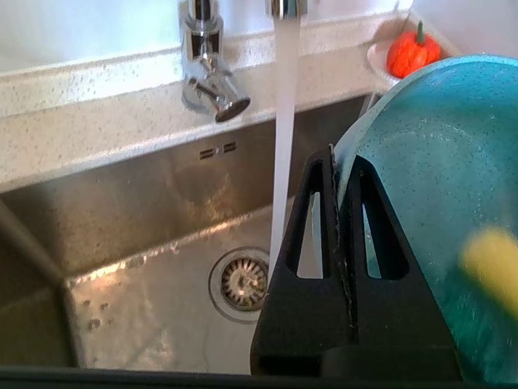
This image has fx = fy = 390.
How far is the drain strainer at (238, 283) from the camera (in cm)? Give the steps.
True size: about 10.8 cm
Edge pixels: (237, 321), (239, 248)
Size in the image = sqrt((239 - 237)^2 + (321 - 248)^2) = 73 px
Depth = focal length * true size / size in the image = 390 * 10.8 / 73 = 57.7 cm
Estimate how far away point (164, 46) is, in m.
0.45
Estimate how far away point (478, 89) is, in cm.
15.6
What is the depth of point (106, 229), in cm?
49.8
